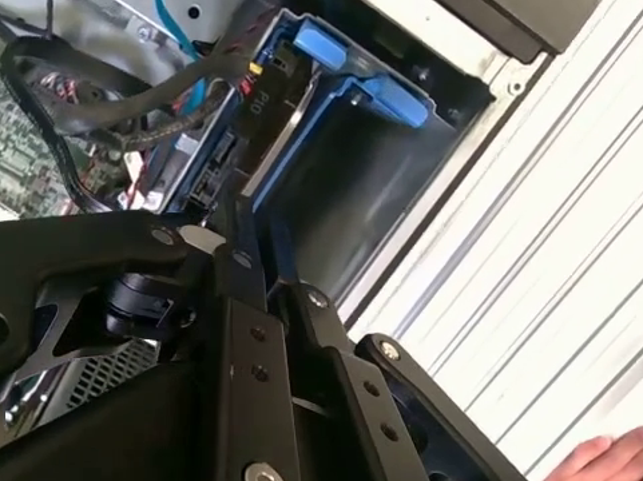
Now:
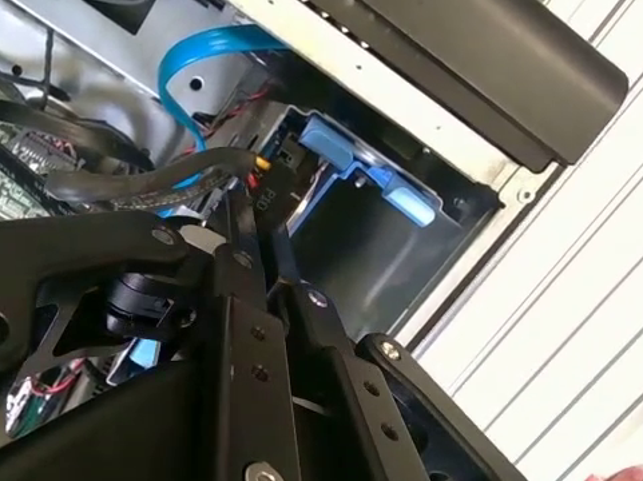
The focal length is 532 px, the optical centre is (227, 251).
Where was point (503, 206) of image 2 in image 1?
[493, 99]
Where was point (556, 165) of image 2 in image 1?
[546, 54]
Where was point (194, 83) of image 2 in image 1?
[192, 11]
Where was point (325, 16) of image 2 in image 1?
out of view
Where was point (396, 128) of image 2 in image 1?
[386, 25]
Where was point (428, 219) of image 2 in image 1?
[420, 120]
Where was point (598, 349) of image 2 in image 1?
[602, 295]
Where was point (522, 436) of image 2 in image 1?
[527, 385]
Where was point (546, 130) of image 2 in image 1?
[533, 18]
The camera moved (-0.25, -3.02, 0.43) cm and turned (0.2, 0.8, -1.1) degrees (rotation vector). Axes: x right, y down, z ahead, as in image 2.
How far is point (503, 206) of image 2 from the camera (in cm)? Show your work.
In image 1: (493, 99)
Lens distortion: small
With the camera's turn undone = (493, 99) rotated by (-0.2, -0.8, 1.1) degrees = (486, 107)
Shift in y = 107 - 206 = -99 px
Pixels from centre = 107 - 251 = -144 px
Depth = (focal length * move down - pixels from centre * move ahead) / shift = (532 * (-3.02) - (-144) * 0.43) / (-99) = (-1606.64 - (-61.92)) / (-99) = -1544.72 / (-99) = 15.6 cm
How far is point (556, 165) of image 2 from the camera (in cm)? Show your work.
In image 1: (546, 54)
Lens distortion: small
With the camera's turn undone = (546, 54) rotated by (-0.2, -0.8, 1.1) degrees = (539, 64)
Shift in y = 64 - 165 = -101 px
Pixels from centre = 64 - 251 = -187 px
Depth = (focal length * move down - pixels from centre * move ahead) / shift = (532 * (-3.02) - (-187) * 0.43) / (-101) = (-1606.64 - (-80.41)) / (-101) = -1526.23 / (-101) = 15.1 cm
